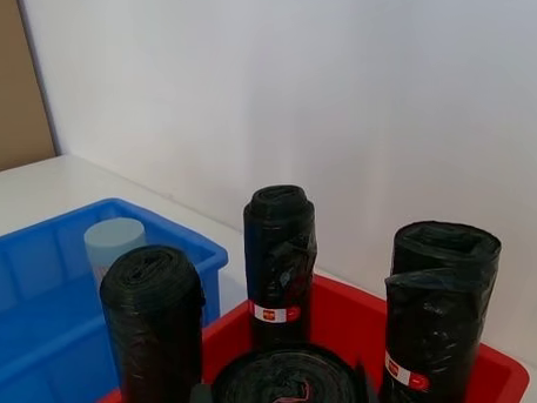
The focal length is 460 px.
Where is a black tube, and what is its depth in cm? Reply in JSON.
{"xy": [150, 288], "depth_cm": 18.5}
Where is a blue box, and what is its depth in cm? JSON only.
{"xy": [5, 349], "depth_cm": 38.6}
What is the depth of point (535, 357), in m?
0.371
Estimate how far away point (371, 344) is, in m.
0.336
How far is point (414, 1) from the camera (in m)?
0.323
